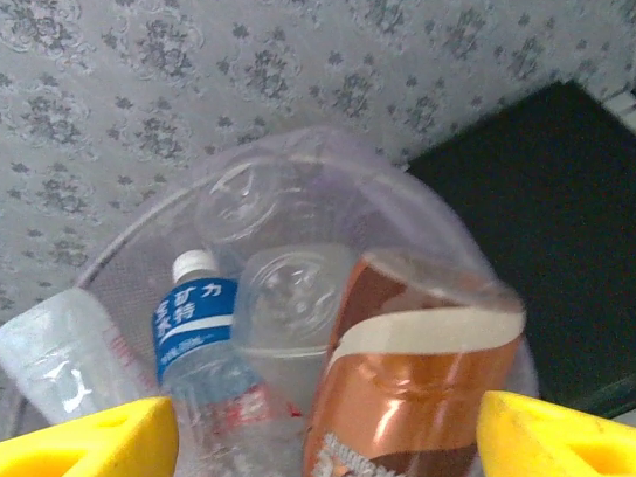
> Moving straight from the camera at a steady speed, which of the blue-labelled bottle at pixel (196, 326) or the brown bottle at pixel (415, 431) would be reached sooner?
The brown bottle.
> Keeping the blue-labelled bottle at pixel (196, 326) visible while masking the brown bottle at pixel (415, 431), from which side of the image should a card slide in: left or right?
Right.
> In standard pixel coordinates, does the brown bottle at pixel (415, 431) have a smaller x-coordinate than the blue-labelled bottle at pixel (196, 326)?
No.
